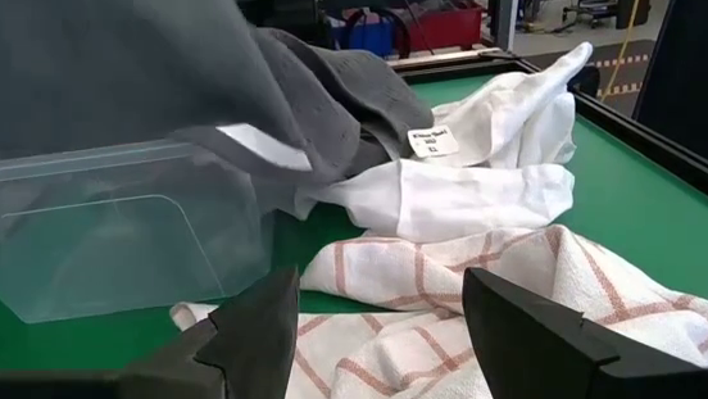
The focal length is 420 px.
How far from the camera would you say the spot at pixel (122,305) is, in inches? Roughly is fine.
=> Around 13 in
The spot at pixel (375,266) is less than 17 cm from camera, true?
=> No
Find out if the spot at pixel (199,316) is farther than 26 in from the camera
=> No
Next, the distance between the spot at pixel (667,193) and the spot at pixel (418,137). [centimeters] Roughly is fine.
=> Around 25 cm
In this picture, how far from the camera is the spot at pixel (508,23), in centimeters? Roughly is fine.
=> Around 140 cm
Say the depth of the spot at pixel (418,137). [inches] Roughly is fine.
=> Around 16 in
